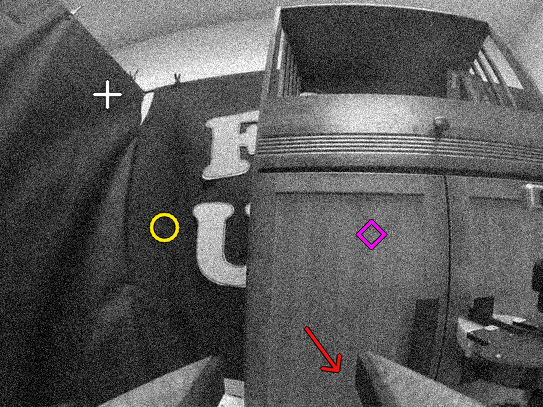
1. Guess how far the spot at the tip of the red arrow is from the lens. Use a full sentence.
The range from the camera to the spot at the tip of the red arrow is 336 millimetres.
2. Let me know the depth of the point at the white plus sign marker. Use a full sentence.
Seen from the camera, the point at the white plus sign marker lies at a depth of 922 millimetres.
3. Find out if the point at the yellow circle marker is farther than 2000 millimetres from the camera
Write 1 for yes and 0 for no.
0
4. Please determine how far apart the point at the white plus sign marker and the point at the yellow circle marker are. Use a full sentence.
The distance of the point at the white plus sign marker from the point at the yellow circle marker is about 660 millimetres.
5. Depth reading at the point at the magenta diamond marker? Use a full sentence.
The distance between the camera and the point at the magenta diamond marker comes out to 375 millimetres.
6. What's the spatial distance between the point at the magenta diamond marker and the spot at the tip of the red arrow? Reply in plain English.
Straight-line distance, the point at the magenta diamond marker to the spot at the tip of the red arrow: 233 millimetres.
